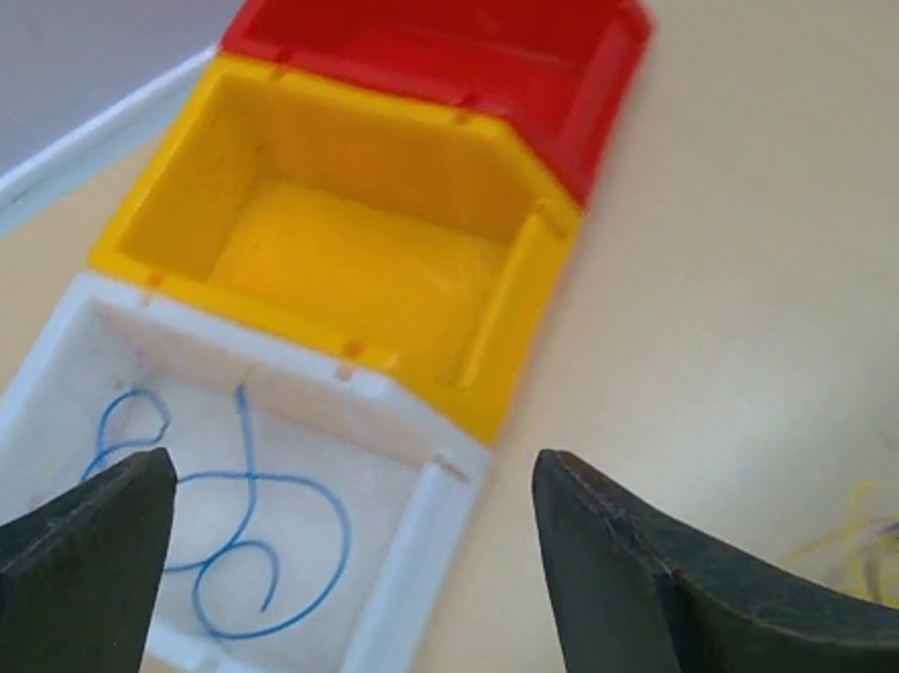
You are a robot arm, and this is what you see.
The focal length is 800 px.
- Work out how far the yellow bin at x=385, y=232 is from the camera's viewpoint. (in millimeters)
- Somewhere near 404 mm.
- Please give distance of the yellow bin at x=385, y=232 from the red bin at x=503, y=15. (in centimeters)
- Estimated: 13.7 cm.
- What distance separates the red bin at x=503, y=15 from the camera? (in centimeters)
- About 42.3 cm from the camera.
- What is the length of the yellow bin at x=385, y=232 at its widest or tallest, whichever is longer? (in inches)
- Looks like 7.1 in.
